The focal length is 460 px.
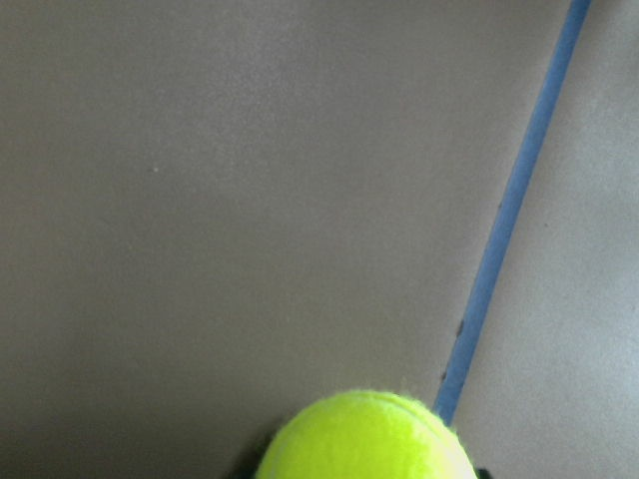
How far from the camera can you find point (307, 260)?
17.1cm

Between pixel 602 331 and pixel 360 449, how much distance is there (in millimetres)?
150

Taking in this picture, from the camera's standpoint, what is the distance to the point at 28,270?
0.141m

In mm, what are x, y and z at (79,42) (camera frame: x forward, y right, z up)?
(150, -78, 64)

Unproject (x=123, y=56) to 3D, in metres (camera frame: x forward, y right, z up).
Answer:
(0.154, -0.066, 0.061)

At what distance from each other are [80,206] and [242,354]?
7.2cm

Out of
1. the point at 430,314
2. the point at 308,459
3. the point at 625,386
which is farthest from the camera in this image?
the point at 625,386

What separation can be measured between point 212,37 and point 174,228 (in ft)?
0.228

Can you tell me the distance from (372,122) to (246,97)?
0.167 ft

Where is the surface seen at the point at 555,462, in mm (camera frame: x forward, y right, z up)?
(204, 104, -100)

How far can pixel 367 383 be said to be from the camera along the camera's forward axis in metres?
0.176

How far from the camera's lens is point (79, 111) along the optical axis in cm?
14.8

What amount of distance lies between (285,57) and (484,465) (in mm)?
182

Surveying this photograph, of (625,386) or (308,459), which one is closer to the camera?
(308,459)

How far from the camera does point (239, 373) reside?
0.160 meters

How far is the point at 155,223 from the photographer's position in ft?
0.506

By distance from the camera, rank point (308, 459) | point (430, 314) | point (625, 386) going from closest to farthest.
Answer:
point (308, 459)
point (430, 314)
point (625, 386)

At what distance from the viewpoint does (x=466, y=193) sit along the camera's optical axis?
197 mm

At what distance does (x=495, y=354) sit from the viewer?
19.7 cm

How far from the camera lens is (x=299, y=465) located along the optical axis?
0.133 m

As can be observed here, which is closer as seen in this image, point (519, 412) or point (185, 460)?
point (185, 460)

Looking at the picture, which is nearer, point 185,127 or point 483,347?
point 185,127

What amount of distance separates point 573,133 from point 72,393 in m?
0.234
